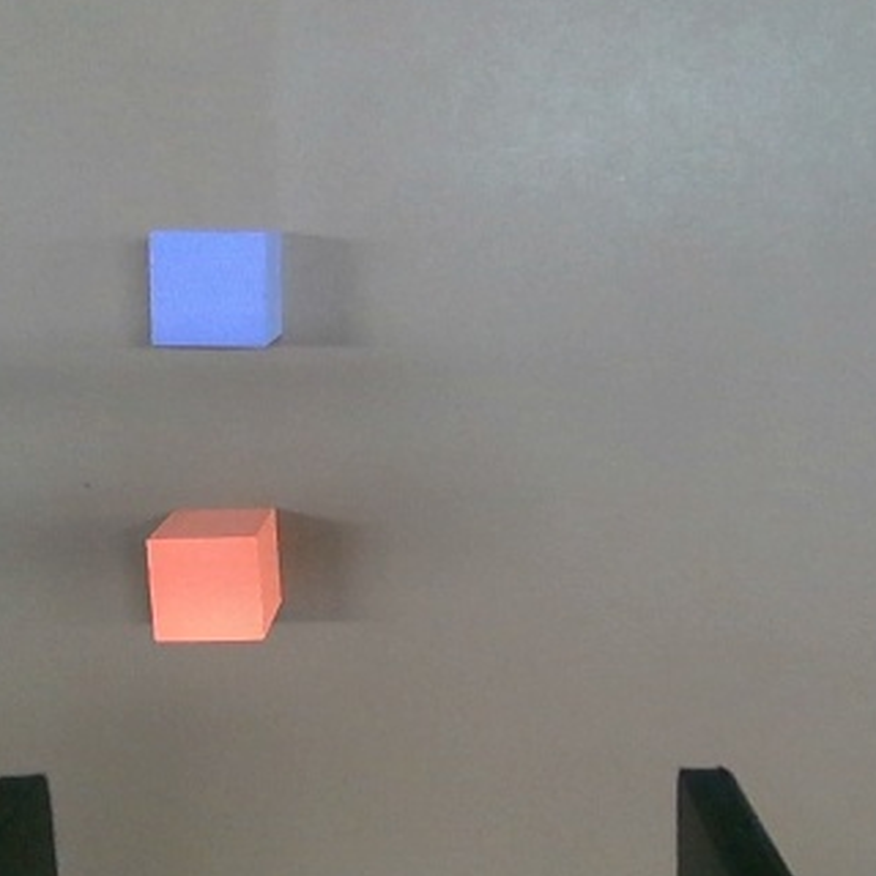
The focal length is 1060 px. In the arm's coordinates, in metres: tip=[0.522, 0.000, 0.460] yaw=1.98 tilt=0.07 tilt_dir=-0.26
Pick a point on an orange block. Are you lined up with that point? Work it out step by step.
Orange block: pixel (214, 557)
Spot straight below the gripper: (443, 372)
Offset right in the picture ≈ -0.124 m
Offset up in the picture ≈ -0.093 m
Picture right, in the arm's axes = (cos(yaw), sin(yaw)) = (cos(1.98), sin(1.98)) = (-0.398, 0.917)
Picture up, in the arm's axes = (-sin(yaw), cos(yaw)) = (-0.917, -0.398)
Move = offset right · picture right + offset up · picture up = -0.124 · (-0.398, 0.917) + (-0.093) · (-0.917, -0.398) = (0.135, -0.077) m
New position = tip + move = (0.522, 0.000) + (0.135, -0.077) = (0.657, -0.077) m
Length of the move = √(0.135² + (-0.077)²) = 0.155 m
Lined up (within 0.02 m)? 0.155 ≥ 0.02, so no
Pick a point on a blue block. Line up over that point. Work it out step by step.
Blue block: pixel (214, 277)
Spot straight below the gripper: (443, 372)
Offset right in the picture ≈ -0.115 m
Offset up in the picture ≈ 0.060 m
Picture right, in the arm's axes = (cos(yaw), sin(yaw)) = (cos(1.98), sin(1.98)) = (-0.398, 0.917)
Picture up, in the arm's axes = (-sin(yaw), cos(yaw)) = (-0.917, -0.398)
Move = offset right · picture right + offset up · picture up = -0.115 · (-0.398, 0.917) + 0.060 · (-0.917, -0.398) = (-0.009, -0.129) m
New position = tip + move = (0.522, 0.000) + (-0.009, -0.129) = (0.513, -0.129) m
Length of the move = √((-0.009)² + (-0.129)²) = 0.129 m
Lined up already (within 0.02 m)? 0.129 ≥ 0.02, so no
